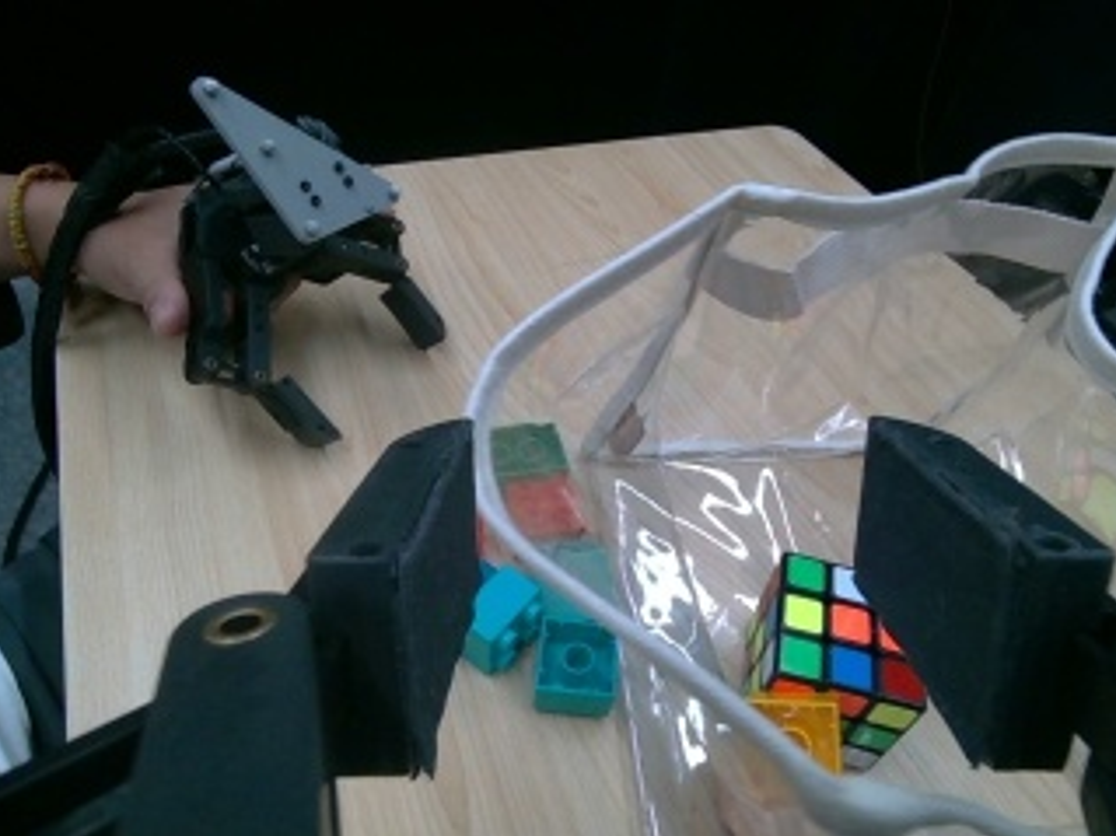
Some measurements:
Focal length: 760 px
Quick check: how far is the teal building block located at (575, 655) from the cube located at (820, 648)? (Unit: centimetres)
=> around 9.6 centimetres
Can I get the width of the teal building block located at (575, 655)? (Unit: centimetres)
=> around 3.2 centimetres
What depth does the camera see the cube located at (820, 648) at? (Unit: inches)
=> around 11.0 inches
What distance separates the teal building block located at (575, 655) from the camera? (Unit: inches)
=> around 12.1 inches
